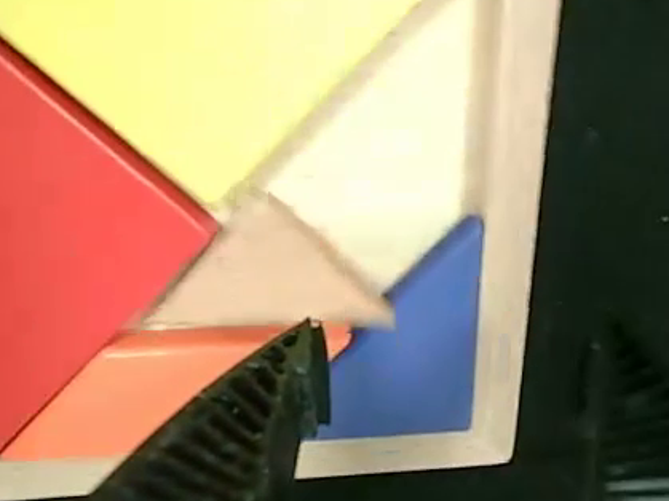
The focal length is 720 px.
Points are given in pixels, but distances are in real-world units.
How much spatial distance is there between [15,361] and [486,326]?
101 millimetres

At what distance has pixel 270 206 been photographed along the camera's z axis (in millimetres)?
150

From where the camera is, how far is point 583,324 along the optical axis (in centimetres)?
16.5

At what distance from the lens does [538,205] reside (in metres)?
0.153

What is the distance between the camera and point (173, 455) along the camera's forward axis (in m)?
0.099

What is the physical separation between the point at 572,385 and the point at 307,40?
0.333 feet

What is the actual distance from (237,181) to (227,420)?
0.056 meters

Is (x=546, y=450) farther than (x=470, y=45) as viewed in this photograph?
Yes

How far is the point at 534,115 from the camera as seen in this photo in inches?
5.72

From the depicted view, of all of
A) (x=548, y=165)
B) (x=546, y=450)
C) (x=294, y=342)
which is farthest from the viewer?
(x=546, y=450)

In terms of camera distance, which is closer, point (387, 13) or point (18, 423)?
point (387, 13)

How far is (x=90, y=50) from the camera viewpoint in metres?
0.135

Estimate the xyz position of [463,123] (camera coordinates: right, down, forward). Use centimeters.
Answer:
(2.6, -2.6, 14.7)

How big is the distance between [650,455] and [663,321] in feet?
0.275

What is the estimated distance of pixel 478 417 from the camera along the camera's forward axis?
172mm

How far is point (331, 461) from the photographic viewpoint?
174 millimetres

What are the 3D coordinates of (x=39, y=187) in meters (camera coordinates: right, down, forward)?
(-0.056, -0.012, 0.143)

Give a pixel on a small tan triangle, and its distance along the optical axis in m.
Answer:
(270, 275), 0.156 m
